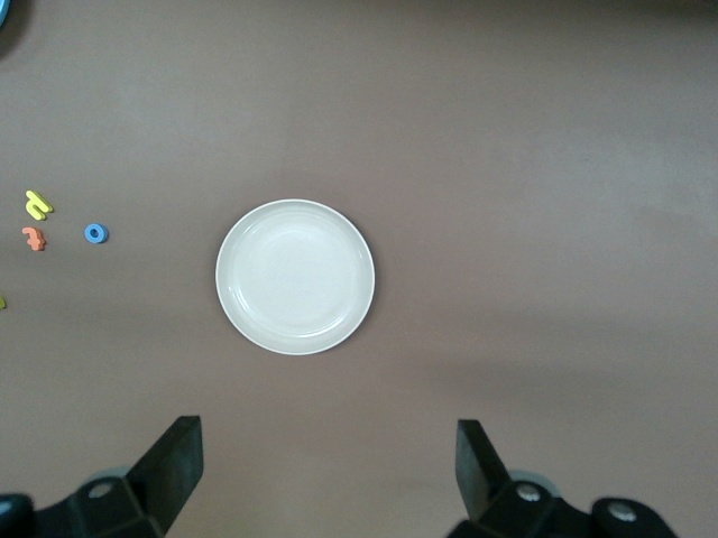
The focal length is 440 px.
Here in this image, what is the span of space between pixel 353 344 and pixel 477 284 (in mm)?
180

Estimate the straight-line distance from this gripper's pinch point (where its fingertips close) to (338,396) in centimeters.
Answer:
44.2

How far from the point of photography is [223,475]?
615 millimetres

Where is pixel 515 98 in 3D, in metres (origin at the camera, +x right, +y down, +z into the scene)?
(0.187, -0.210, 0.524)

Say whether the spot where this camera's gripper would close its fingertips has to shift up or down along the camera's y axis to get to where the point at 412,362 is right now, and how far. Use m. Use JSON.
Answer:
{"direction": "down", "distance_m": 0.063}

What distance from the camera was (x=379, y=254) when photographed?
559 mm

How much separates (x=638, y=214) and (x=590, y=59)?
0.200 m

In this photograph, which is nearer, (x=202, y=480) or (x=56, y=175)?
(x=56, y=175)

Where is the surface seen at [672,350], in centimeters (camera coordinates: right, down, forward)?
(41.4, 10.6, 57.2)

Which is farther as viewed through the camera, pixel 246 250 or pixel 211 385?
pixel 211 385

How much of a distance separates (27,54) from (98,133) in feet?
0.394

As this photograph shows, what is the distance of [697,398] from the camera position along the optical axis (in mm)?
582

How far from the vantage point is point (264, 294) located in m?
0.563

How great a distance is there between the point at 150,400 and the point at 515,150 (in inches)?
23.11

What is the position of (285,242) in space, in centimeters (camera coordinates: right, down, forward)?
(-9.7, -3.6, 55.2)

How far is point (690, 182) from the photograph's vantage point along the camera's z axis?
1.766ft

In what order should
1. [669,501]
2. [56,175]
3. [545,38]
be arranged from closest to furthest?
1. [545,38]
2. [56,175]
3. [669,501]

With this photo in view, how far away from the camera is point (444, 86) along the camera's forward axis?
20.61 inches

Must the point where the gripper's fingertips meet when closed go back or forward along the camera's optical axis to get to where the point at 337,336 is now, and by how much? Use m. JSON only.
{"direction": "forward", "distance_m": 0.396}

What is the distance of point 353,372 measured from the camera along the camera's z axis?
585mm

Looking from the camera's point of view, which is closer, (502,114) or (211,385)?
(502,114)

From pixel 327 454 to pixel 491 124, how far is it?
1.606 ft

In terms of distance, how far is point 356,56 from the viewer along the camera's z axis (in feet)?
1.703

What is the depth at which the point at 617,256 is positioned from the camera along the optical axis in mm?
554

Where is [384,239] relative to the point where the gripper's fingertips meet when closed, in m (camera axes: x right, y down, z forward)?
(0.039, -0.100, 0.392)

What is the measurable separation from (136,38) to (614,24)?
572mm

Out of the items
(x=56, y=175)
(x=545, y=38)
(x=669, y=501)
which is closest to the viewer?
(x=545, y=38)
